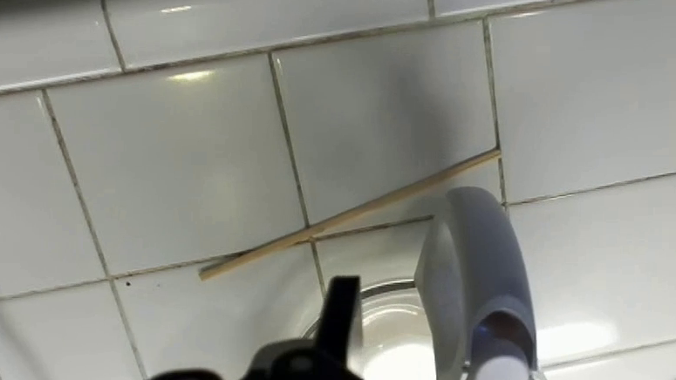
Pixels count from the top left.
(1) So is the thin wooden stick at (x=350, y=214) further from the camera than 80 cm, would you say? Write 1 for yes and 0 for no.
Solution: 0
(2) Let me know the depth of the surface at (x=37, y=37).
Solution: Around 33.3 cm.
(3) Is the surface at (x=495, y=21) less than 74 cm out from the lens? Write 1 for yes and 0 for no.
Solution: 1
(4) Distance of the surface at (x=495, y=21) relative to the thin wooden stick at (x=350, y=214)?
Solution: Around 12.9 cm.
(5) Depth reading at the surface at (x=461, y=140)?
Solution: Around 34.6 cm.
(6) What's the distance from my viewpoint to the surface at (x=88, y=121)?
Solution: Around 34.5 cm.
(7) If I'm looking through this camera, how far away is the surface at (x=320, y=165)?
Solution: Around 35.1 cm.
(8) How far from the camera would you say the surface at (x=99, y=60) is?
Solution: Around 33.6 cm.
